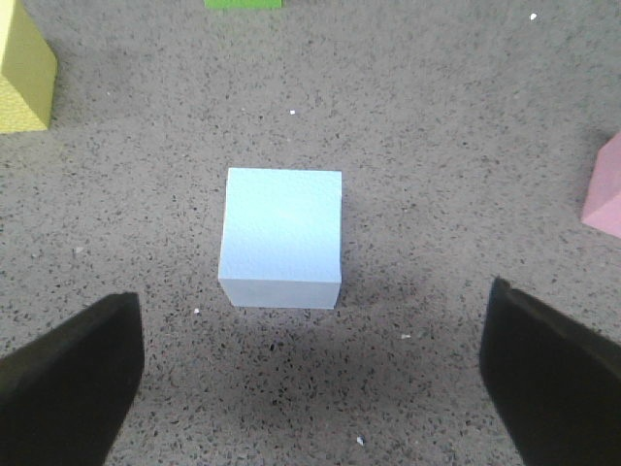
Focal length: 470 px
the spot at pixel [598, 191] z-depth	29.8 centimeters.
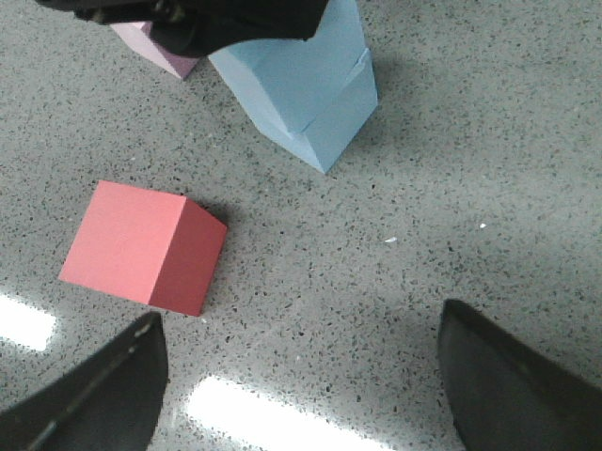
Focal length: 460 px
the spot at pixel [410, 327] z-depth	26.5 centimeters.
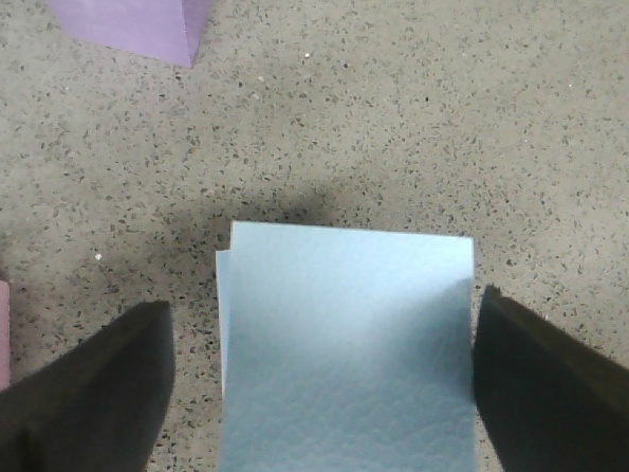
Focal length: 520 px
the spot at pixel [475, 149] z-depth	26.9 centimeters.
